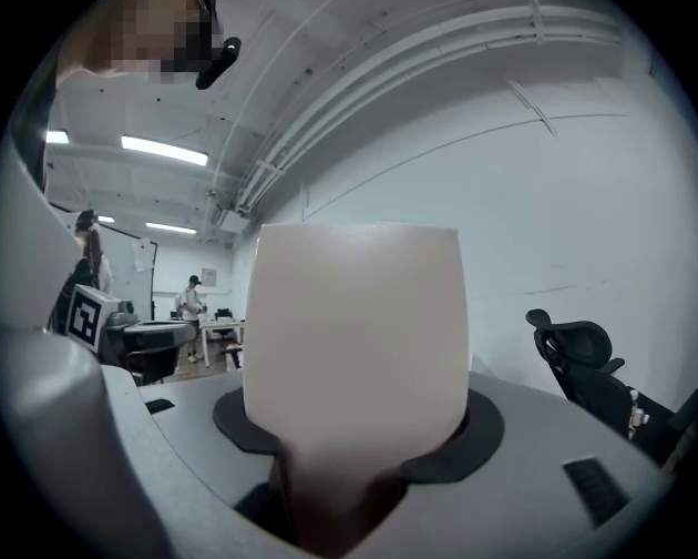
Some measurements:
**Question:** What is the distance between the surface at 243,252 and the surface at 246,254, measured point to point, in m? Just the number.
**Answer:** 0.34

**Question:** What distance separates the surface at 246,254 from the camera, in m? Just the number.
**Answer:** 3.60

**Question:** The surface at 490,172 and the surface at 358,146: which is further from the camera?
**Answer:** surface at 358,146

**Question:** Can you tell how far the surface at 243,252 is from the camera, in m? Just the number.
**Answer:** 3.82

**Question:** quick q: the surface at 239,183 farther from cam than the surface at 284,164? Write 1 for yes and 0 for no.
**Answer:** 1

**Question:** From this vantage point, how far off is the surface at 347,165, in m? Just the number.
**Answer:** 1.55

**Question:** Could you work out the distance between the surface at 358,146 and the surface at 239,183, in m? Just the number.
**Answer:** 2.36

